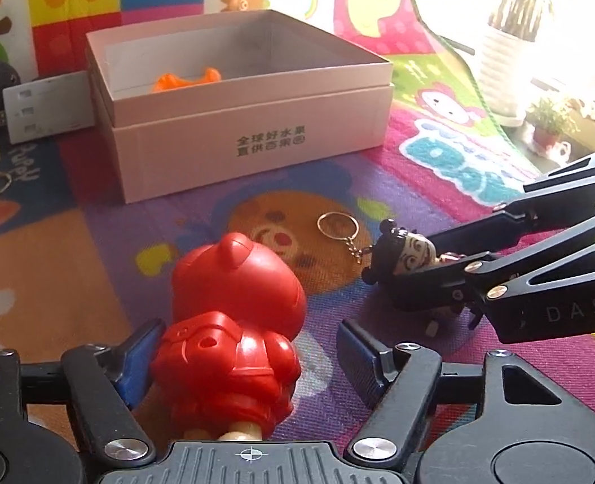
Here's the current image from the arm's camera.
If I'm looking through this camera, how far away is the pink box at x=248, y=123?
Roughly 25.0 cm from the viewpoint.

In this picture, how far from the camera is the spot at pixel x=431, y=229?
About 25.4 cm from the camera.

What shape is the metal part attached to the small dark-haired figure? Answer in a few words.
A round ring

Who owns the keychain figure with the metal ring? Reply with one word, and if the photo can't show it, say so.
Unknown

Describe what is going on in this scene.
A black gripper in the foreground has its jaws on either side of a shiny red figurine, while another black gripper on the right is at a small dark-haired keychain figure. They are over a colorful, cartoon-patterned surface with an open box holding something orange behind them. Potted plants stand in bright light at the upper right.

